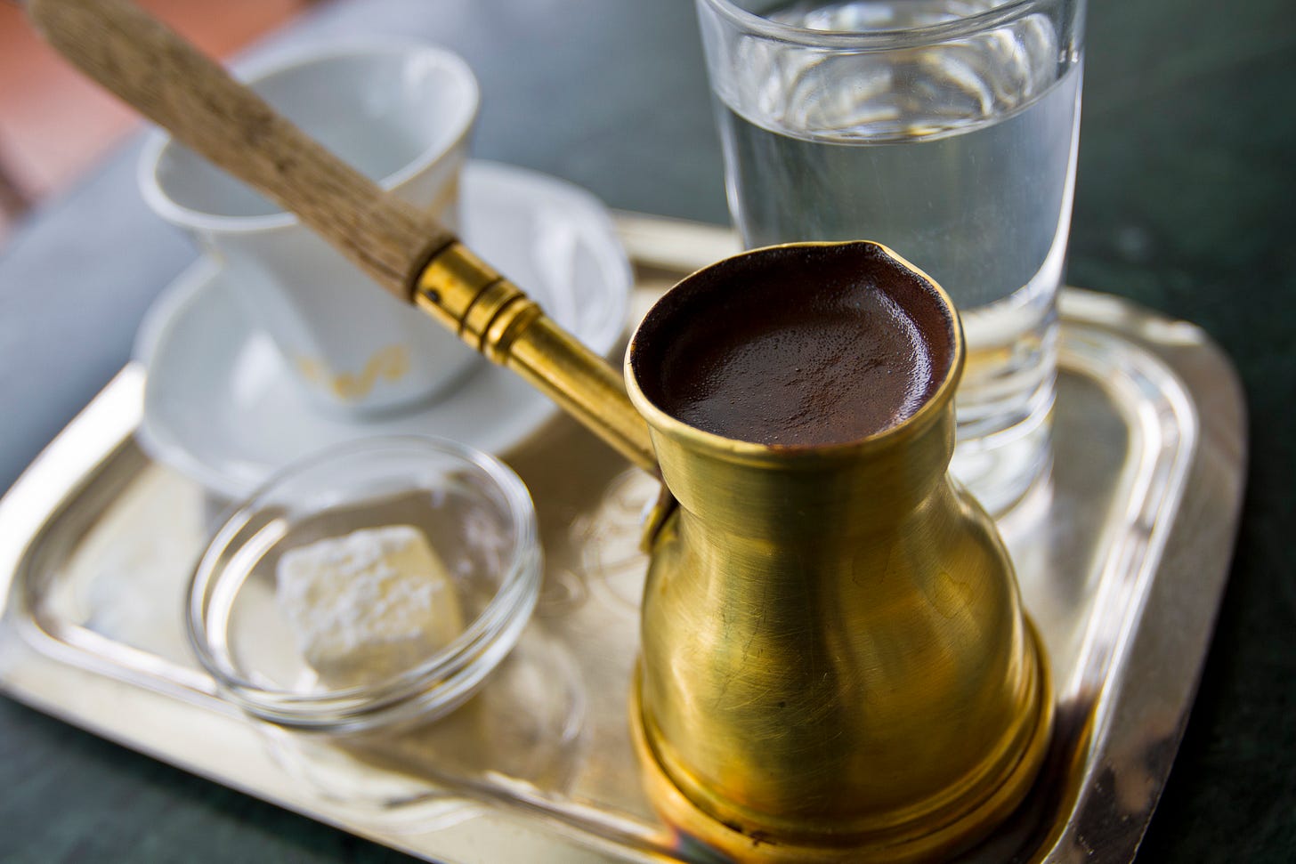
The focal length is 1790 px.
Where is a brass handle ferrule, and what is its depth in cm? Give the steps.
Position in the image: (530, 347)
Endpoints: (429, 262), (655, 456)
Size in the image = √((655 - 429)² + (456 - 262)²) = 298 px
True size ≈ 4.9 cm
Depth = focal length · true size / size in the image = 1790 · 4.9 / 298 = 29.4 cm
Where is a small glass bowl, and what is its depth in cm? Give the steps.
Position in the image: (347, 505)
Endpoints: (198, 653), (531, 508)
Size in the image = √((531 - 198)² + (653 - 508)²) = 363 px
True size ≈ 7.0 cm
Depth = focal length · true size / size in the image = 1790 · 7.0 / 363 = 34.5 cm
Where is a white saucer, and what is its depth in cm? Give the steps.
Position in the image: (267, 411)
Endpoints: (139, 431), (625, 255)
Size in the image = √((625 - 139)² + (431 - 255)²) = 517 px
True size ≈ 11.5 cm
Depth = focal length · true size / size in the image = 1790 · 11.5 / 517 = 39.8 cm
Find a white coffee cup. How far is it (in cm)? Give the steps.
Position in the image: (297, 264)
Endpoints: (323, 404), (349, 47)
Size in the image = √((349 - 323)² + (404 - 47)²) = 358 px
True size ≈ 7.6 cm
Depth = focal length · true size / size in the image = 1790 · 7.6 / 358 = 38.0 cm
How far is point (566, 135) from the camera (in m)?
0.479
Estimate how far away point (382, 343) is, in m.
0.372
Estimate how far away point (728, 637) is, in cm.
26.3
